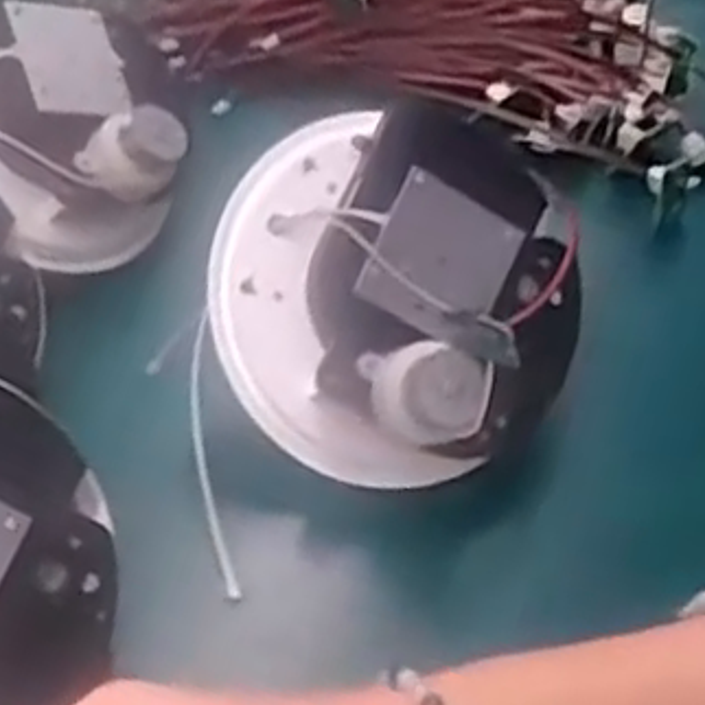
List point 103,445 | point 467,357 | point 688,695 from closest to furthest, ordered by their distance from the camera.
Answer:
point 688,695
point 467,357
point 103,445

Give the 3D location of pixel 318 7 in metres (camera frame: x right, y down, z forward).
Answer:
(-0.015, -0.151, 0.579)

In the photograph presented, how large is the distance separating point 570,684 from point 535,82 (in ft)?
0.987

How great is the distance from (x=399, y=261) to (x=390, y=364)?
0.109 feet

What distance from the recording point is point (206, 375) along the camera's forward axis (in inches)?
17.17

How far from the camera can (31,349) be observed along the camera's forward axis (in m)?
0.434

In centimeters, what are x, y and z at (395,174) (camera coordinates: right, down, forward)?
(1.4, -5.9, 44.2)

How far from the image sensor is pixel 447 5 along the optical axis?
584 millimetres

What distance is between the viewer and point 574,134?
0.560m

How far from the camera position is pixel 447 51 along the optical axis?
57.8 centimetres

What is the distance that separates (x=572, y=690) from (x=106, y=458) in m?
0.208

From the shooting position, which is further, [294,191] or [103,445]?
[103,445]

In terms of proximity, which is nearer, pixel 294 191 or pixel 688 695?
pixel 688 695

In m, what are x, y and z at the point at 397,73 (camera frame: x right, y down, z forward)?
(0.019, -0.121, 0.577)

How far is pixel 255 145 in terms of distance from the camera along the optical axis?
571 mm

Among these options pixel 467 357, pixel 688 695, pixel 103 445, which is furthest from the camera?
pixel 103 445

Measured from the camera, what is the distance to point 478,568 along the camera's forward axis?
47.0cm

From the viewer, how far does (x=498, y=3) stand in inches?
23.10

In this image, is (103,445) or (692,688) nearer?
(692,688)

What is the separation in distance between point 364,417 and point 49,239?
140 mm

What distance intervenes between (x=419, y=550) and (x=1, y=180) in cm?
20.1

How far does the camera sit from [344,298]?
16.64 inches

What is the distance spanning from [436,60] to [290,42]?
0.065 meters
